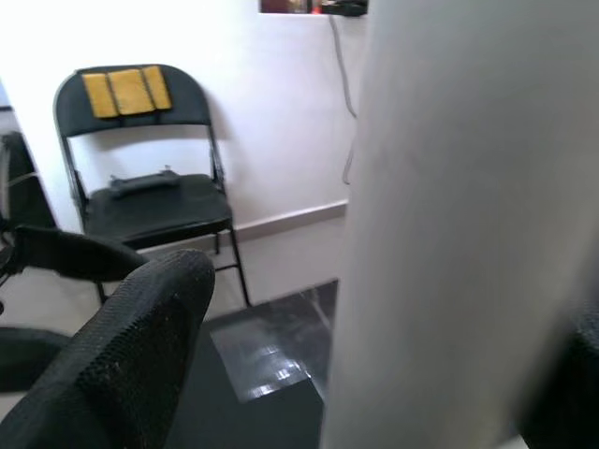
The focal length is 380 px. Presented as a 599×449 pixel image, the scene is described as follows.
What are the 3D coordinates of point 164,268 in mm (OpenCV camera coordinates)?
(-29, 10, 79)

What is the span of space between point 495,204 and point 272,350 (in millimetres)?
268

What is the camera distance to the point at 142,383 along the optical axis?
0.06 meters

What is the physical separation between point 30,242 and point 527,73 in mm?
237

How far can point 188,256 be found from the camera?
0.09 m

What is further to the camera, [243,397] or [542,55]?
[243,397]

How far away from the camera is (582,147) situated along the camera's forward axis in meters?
0.04

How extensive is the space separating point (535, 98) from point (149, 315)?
0.06 metres

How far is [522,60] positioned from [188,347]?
0.238 feet

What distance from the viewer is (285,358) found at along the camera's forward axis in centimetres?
27.8

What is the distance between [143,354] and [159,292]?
1.2cm

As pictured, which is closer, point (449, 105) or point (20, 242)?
point (449, 105)

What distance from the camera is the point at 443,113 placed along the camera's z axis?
38mm

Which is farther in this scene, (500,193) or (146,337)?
(146,337)

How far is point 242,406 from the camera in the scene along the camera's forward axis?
24.2cm

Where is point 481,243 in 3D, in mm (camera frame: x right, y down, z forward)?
(19, 2, 40)

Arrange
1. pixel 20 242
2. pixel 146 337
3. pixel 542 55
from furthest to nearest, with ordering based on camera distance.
pixel 20 242 → pixel 146 337 → pixel 542 55

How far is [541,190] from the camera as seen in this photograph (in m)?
0.04

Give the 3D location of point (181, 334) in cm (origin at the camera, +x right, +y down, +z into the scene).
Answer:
(-2.3, 2.2, 7.3)

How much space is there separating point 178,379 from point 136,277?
2.2 cm

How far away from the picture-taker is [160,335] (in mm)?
67

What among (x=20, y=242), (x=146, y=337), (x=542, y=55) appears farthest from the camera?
(x=20, y=242)

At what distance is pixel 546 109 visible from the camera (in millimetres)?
34
